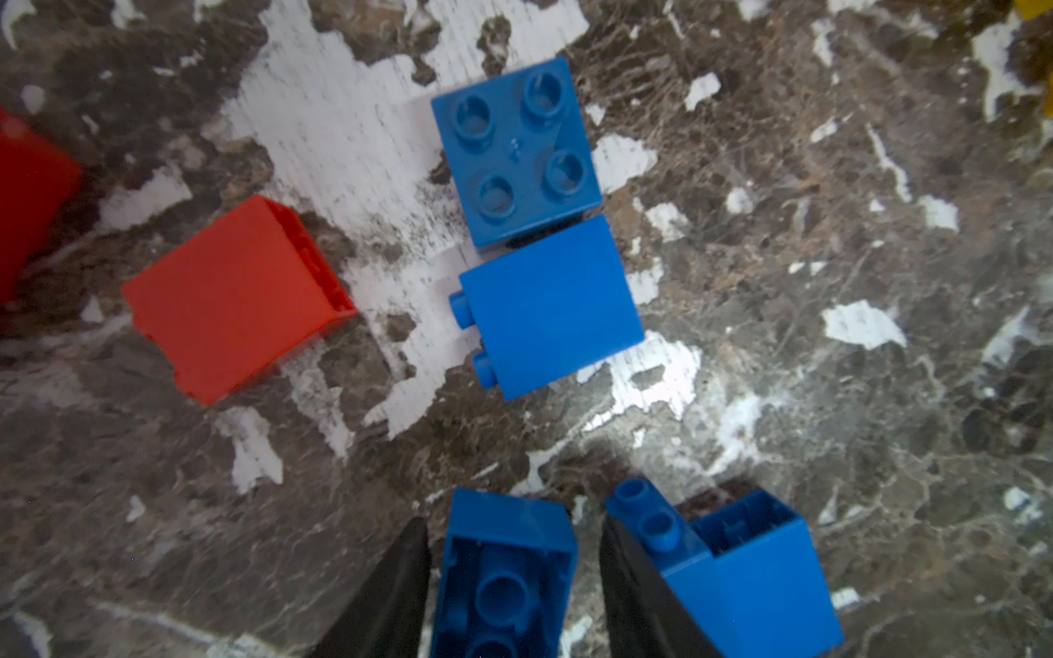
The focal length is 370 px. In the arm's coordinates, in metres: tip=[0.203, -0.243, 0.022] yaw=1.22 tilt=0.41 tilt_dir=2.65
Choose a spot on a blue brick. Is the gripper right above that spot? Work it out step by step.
Blue brick: at (505, 588)
Where the gripper would land: (510, 542)
Offset right in the image ≈ -0.001 m
Offset up in the image ≈ -0.011 m
Image right, in the arm's axes = (cos(yaw), sin(yaw)) = (cos(1.22), sin(1.22)) = (0.344, 0.939)
Image up, in the arm's axes = (-sin(yaw), cos(yaw)) = (-0.939, 0.344)
Move = offset right × image right + offset up × image up = -0.001 × (0.344, 0.939) + (-0.011) × (-0.939, 0.344) = (0.010, -0.005) m
New position = tip + move = (0.203, -0.243) + (0.010, -0.005) = (0.213, -0.248) m
Distance to move = √(0.010² + (-0.005)²) = 0.011 m
Lined up (within 0.02 m)? 0.011 < 0.02, so yes
